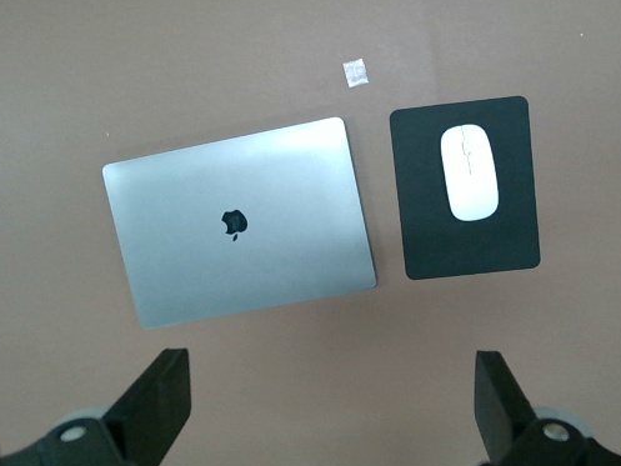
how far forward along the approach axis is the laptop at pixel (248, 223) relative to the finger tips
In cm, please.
41.9 centimetres.
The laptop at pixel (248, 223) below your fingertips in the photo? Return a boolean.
False.
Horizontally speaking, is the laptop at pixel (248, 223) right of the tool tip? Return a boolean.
False
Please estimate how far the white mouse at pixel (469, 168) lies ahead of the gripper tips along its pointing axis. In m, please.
0.418 metres.
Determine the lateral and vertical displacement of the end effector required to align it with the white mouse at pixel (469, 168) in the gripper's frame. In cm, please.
13.5 centimetres right, then 3.9 centimetres up.
